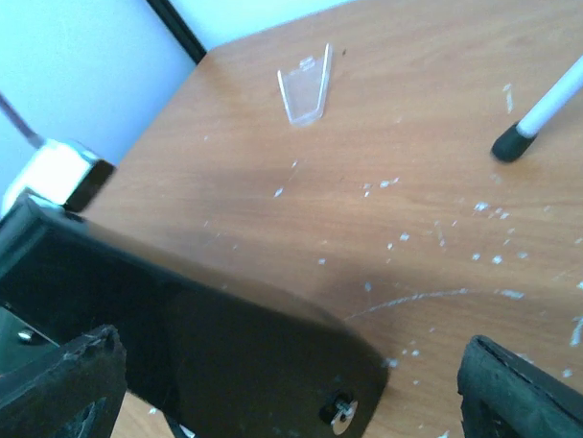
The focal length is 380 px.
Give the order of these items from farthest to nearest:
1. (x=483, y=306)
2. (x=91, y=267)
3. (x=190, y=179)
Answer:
(x=190, y=179), (x=483, y=306), (x=91, y=267)

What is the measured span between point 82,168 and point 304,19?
0.52 m

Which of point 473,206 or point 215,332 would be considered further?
point 473,206

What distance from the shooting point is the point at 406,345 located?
9.09 inches

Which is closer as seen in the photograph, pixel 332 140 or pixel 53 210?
pixel 53 210

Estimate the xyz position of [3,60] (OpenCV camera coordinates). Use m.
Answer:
(-0.466, -0.256, 0.595)

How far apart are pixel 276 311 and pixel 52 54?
28.12 inches

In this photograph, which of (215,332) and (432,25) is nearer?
(215,332)

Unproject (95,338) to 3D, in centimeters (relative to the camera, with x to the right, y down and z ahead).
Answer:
(-4.6, 2.8, 8.6)

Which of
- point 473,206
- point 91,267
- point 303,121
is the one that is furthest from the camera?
point 303,121

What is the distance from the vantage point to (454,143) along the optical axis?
30.6 centimetres

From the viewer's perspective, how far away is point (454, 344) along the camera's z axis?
8.56 inches

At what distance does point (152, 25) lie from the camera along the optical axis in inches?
30.65

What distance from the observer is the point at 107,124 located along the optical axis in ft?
2.38

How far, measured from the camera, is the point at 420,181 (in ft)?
0.99

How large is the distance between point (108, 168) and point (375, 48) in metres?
0.35

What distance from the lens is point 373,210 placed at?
0.31 meters

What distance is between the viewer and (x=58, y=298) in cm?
11.1

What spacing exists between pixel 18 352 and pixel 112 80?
0.67 m

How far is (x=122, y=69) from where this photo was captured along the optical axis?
29.05 inches

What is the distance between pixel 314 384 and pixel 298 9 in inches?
25.38

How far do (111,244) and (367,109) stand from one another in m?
0.33

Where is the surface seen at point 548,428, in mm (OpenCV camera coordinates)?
(43, 35, 63)
